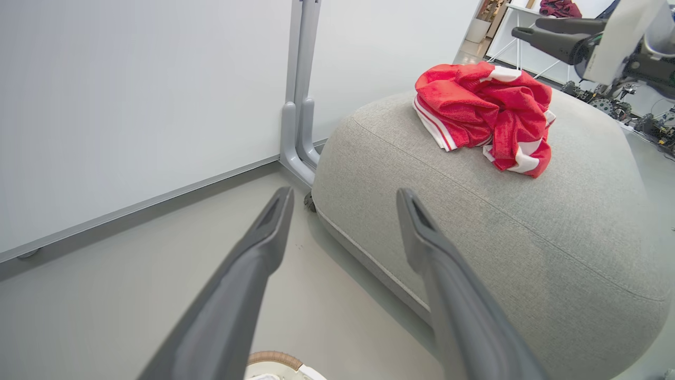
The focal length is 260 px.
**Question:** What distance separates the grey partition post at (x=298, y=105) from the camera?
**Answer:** I'd estimate 71.4 cm.

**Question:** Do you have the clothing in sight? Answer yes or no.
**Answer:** yes

